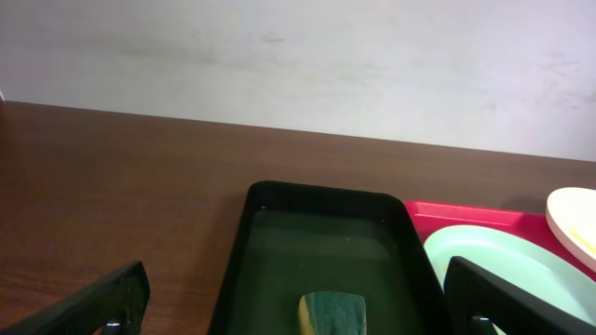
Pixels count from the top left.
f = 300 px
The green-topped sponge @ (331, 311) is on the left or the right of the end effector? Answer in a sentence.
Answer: In this image, the green-topped sponge @ (331, 311) sits on the gripper's right.
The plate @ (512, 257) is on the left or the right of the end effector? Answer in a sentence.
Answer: In this image, the plate @ (512, 257) sits on the gripper's right.
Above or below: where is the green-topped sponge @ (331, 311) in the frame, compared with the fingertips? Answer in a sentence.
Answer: The green-topped sponge @ (331, 311) appears below the fingertips in the frame.
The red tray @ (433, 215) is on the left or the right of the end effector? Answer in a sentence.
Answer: In this image, the red tray @ (433, 215) sits on the gripper's right.
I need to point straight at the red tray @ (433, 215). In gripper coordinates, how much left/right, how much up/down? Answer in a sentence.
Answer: Aligning the claw with the red tray @ (433, 215) in the gripper frame takes 18.4 centimeters to the right and 16.8 centimeters down.
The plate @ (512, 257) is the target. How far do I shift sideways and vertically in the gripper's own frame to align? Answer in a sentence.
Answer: To line the gripper up with the plate @ (512, 257) in its own frame, it should move 25.2 centimeters to the right and 17.8 centimeters down.
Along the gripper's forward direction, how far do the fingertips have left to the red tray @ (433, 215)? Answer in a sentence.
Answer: In the gripper's forward direction, the gap from the tips to the red tray @ (433, 215) measures 27.3 centimeters.
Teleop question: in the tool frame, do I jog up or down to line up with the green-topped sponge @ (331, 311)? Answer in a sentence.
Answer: In the end effector's frame, the vertical direction toward the green-topped sponge @ (331, 311) is down.
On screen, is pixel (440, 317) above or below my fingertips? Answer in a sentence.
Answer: Pixel (440, 317) appears below the fingertips in the camera image.
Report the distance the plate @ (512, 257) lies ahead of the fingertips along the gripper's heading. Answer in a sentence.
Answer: Ignoring sideways offset, the plate @ (512, 257) is ahead of the fingertips along the tool axis by 20.1 centimeters.
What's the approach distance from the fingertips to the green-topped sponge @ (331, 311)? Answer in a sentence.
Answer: The approach depth from the fingertips to the green-topped sponge @ (331, 311) is about 9.5 centimeters.
